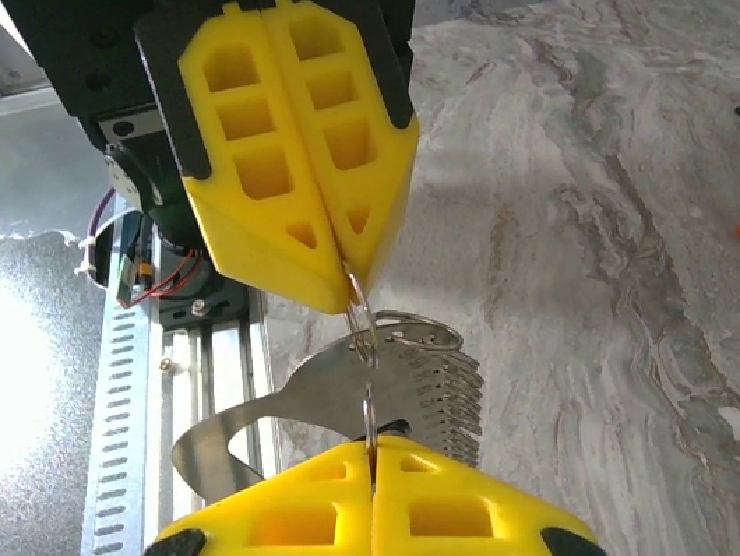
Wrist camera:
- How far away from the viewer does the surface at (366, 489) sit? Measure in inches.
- About 2.9in.
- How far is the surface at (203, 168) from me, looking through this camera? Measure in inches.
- About 4.2in.
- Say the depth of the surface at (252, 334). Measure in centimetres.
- About 42.1cm.
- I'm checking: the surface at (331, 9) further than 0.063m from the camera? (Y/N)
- Y.
